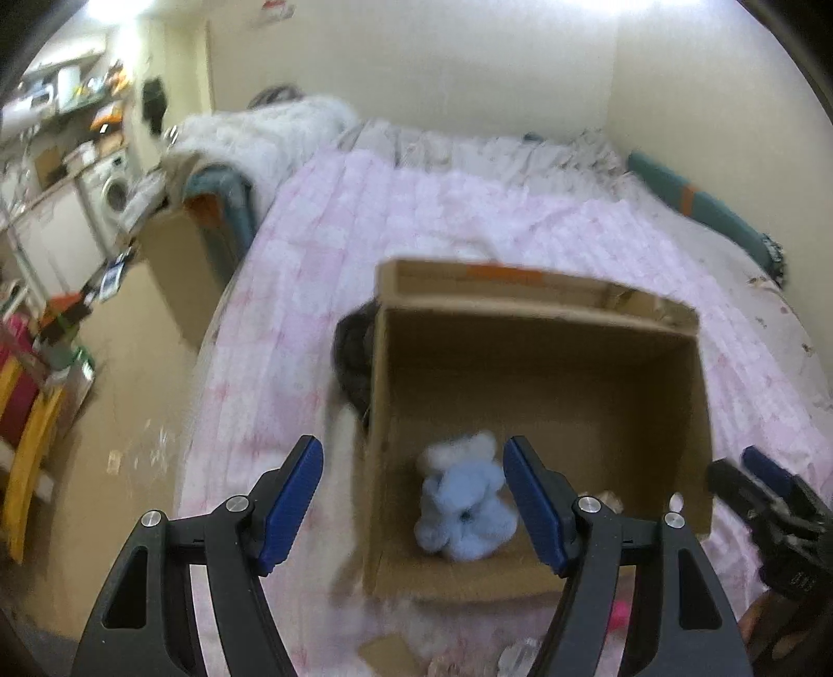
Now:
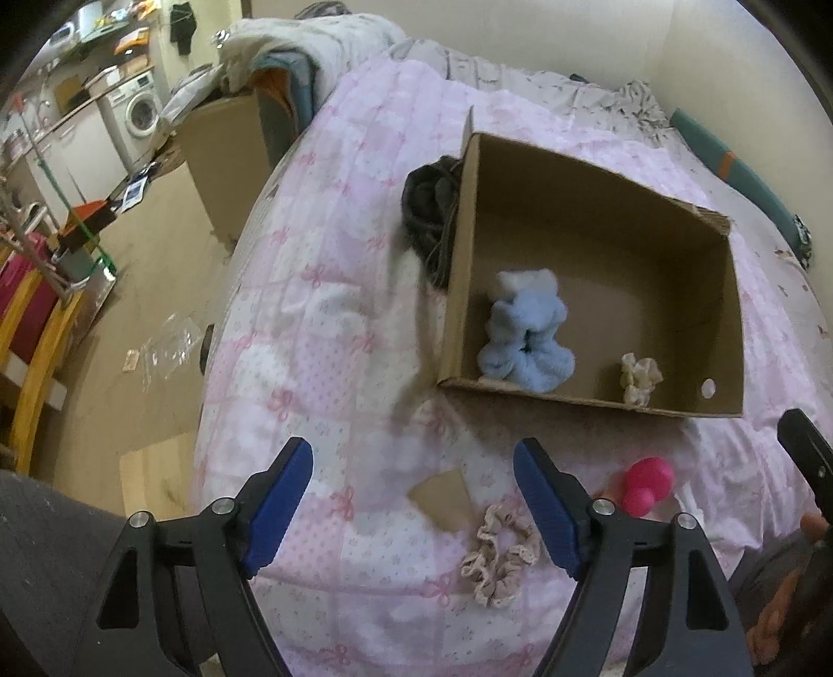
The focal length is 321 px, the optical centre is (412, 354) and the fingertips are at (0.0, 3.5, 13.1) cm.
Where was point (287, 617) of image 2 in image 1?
out of view
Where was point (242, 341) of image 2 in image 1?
[198, 504]
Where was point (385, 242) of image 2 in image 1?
[322, 399]
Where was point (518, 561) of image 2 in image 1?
out of view
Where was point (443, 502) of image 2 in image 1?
[387, 662]
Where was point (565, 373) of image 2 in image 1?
[505, 536]
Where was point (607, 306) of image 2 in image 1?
[558, 441]
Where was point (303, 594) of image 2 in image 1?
out of view
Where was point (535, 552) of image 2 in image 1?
out of view
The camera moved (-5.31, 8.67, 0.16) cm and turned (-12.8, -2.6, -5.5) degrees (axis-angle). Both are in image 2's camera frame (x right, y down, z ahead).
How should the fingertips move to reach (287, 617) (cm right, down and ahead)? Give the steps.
In image 1: out of view, so can't triangulate
Estimated depth ≈ 15.0 cm
Right of the camera ≈ -8.5 cm
Down from the camera ≈ 17.8 cm
Offset = (right, down, depth) − fingertips = (-8.5, 17.8, 15.0) − (0.0, 3.5, 13.1) = (-8.5, 14.3, 1.9) cm
Is that point where the fingertips would close? no
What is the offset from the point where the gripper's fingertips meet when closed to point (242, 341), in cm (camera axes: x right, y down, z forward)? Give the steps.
In image 1: (198, 504)
Lens distortion: too large to triangulate
Estimated depth ≈ 28.7 cm
Right of the camera ≈ -17.0 cm
Down from the camera ≈ -1.3 cm
Offset = (right, down, depth) − fingertips = (-17.0, -1.3, 28.7) − (0.0, 3.5, 13.1) = (-17.0, -4.8, 15.6) cm
Is that point where the fingertips would close? no
